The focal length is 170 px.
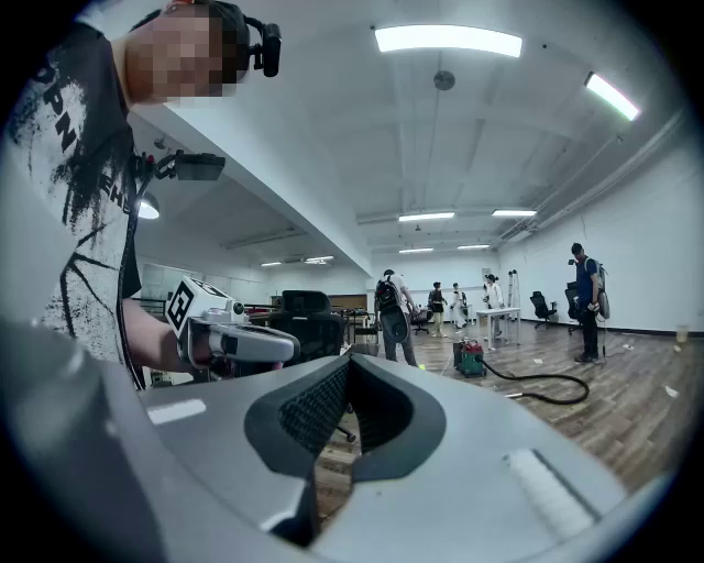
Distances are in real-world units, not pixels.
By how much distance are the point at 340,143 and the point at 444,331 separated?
5687 mm

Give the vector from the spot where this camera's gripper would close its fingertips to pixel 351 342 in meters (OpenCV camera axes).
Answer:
(0.020, 1.399, 3.538)

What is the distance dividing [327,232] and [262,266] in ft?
15.923

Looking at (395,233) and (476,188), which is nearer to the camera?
(476,188)

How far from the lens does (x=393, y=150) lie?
258.8 centimetres

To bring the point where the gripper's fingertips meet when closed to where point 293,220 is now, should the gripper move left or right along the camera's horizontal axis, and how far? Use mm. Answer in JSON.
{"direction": "left", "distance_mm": 773}

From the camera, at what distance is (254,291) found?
6.131 meters

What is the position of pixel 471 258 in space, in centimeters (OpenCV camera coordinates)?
(468.3, -75.4, 569.0)

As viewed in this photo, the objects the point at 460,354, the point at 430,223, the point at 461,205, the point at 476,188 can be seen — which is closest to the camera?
the point at 460,354

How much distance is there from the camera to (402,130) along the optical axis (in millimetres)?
2137

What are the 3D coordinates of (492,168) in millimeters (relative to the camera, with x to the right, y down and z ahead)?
(3031, -2353, 2571)

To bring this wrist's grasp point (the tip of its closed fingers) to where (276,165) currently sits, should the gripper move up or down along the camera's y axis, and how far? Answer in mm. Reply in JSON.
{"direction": "up", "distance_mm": 1304}

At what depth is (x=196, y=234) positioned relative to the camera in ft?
14.801

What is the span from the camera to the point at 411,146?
247.3cm

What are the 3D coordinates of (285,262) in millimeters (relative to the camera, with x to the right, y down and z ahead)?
(-2496, -614, 6145)

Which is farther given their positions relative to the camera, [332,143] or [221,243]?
[221,243]

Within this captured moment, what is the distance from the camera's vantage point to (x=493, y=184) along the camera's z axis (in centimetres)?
298.7

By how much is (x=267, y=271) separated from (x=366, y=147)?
5.846m

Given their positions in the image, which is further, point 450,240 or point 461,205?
point 450,240

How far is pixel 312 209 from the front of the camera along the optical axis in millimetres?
2368

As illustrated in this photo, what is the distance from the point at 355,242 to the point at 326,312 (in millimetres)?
3957

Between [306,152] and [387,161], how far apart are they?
1602mm

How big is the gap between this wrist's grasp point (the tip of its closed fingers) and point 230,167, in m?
1.740

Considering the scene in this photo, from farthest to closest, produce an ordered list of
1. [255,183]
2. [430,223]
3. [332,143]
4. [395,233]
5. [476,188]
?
[395,233] → [430,223] → [476,188] → [332,143] → [255,183]

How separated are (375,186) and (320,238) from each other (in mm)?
1981

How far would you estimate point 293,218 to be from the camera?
6.851ft

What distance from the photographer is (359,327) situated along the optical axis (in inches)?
149.55
